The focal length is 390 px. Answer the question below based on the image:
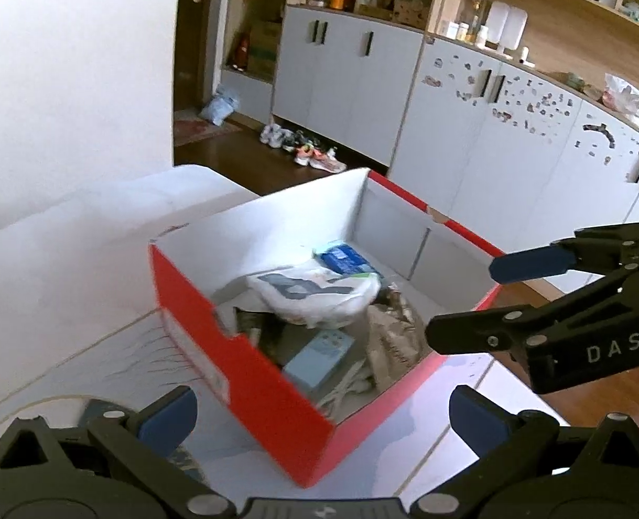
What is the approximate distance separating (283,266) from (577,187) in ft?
5.205

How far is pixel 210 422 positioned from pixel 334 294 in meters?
0.150

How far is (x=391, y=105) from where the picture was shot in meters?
1.940

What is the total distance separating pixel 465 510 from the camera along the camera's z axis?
5.6cm

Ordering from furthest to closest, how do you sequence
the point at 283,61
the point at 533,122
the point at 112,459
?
the point at 283,61, the point at 533,122, the point at 112,459

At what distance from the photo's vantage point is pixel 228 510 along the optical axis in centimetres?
5.7

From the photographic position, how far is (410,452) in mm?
317

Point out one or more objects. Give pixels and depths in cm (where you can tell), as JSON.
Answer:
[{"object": "light blue carton", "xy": [317, 361], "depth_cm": 32.9}, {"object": "white cable", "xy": [344, 387]}, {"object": "white plastic bag", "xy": [312, 293], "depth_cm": 34.3}, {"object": "brown foil bag", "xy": [393, 334], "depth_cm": 33.8}, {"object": "blue packet", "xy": [346, 261], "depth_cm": 48.8}]

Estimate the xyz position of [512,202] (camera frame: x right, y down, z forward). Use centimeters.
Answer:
(89.0, -28.5, 172.2)

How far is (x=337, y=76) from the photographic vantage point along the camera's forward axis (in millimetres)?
2066

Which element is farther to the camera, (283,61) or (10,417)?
(283,61)

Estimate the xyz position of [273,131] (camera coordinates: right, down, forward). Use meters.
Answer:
(-0.290, -0.817, 2.473)

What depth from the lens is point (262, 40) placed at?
2351 millimetres

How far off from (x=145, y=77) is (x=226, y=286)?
98.4cm

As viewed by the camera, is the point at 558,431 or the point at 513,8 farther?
the point at 513,8

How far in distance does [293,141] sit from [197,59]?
3.679ft

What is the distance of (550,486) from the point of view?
0.185ft

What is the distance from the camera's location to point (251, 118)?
2.640 metres
